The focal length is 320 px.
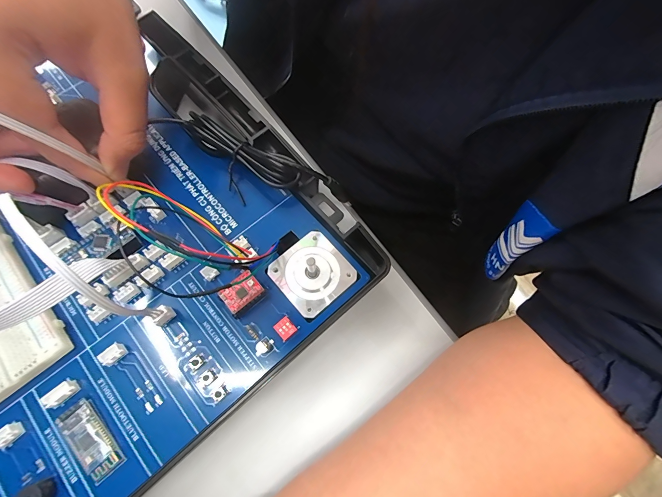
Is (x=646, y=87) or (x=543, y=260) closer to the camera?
(x=646, y=87)

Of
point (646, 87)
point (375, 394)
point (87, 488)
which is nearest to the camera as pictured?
point (646, 87)

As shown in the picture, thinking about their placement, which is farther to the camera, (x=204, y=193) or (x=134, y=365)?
(x=204, y=193)

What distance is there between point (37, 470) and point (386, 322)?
200 mm

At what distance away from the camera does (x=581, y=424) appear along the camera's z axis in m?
0.139

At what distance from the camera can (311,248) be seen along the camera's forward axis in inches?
7.72

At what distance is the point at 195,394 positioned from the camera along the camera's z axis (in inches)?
6.65

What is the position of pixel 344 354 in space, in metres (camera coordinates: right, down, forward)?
(0.009, 0.070, 0.212)

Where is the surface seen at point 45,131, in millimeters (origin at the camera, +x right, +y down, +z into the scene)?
(-132, -54, 147)

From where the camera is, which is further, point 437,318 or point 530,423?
point 437,318

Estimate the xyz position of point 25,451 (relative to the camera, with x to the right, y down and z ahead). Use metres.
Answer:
(-0.150, 0.100, 0.157)

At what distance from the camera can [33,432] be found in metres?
0.160

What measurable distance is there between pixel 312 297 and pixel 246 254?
0.046m

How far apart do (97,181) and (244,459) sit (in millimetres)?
182

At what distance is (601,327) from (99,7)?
27.3cm

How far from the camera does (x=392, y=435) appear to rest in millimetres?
155

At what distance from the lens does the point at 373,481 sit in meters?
0.143

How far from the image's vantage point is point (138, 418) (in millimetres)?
164

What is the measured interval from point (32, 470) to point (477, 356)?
0.753ft

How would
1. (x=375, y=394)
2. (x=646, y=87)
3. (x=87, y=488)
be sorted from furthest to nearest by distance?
(x=375, y=394) > (x=87, y=488) > (x=646, y=87)

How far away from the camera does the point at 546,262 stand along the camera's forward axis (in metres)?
0.179

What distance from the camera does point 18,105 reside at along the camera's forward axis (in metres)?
0.135

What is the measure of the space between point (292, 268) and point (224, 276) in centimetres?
4.1
